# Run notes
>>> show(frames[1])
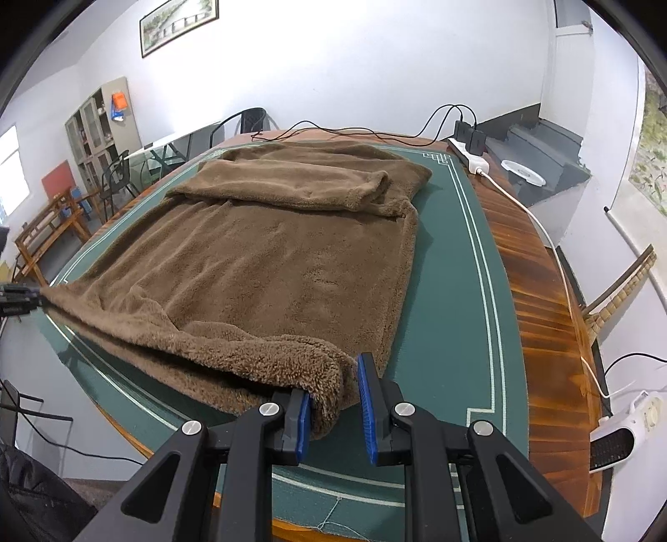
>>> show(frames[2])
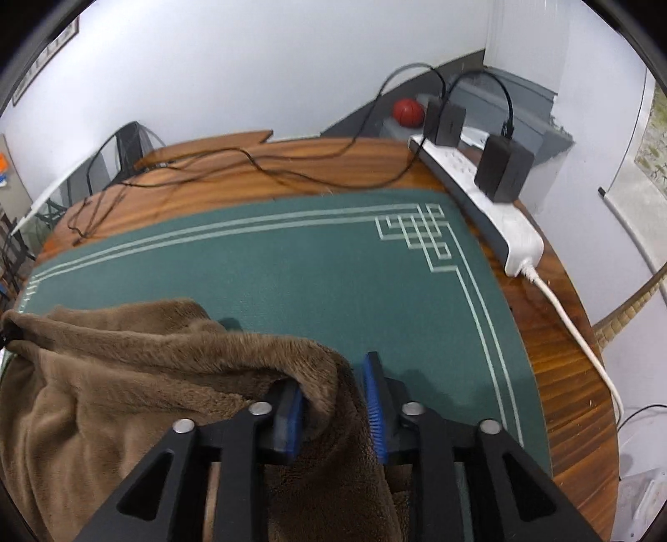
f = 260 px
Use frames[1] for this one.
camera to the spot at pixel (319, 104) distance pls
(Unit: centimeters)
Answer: 169.0 cm.
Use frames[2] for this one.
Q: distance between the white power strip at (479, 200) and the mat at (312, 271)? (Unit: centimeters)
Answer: 17.9 cm.
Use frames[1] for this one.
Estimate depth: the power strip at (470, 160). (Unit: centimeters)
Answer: 48.5 cm.
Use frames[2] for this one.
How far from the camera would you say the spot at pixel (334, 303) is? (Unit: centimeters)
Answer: 18.6 cm.
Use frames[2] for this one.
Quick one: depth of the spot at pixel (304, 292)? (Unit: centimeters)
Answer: 19.4 cm.
